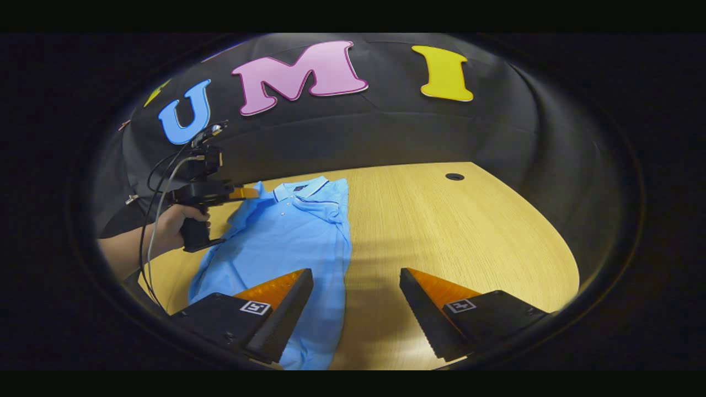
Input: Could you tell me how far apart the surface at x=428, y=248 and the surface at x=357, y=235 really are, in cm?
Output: ~11.4 cm
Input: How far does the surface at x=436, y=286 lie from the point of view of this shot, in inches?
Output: ~4.1 in
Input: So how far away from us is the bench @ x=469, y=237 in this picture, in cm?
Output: ~23.8 cm
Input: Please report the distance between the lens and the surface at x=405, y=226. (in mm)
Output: ~291 mm
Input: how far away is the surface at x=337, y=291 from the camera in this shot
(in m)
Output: ~0.201 m
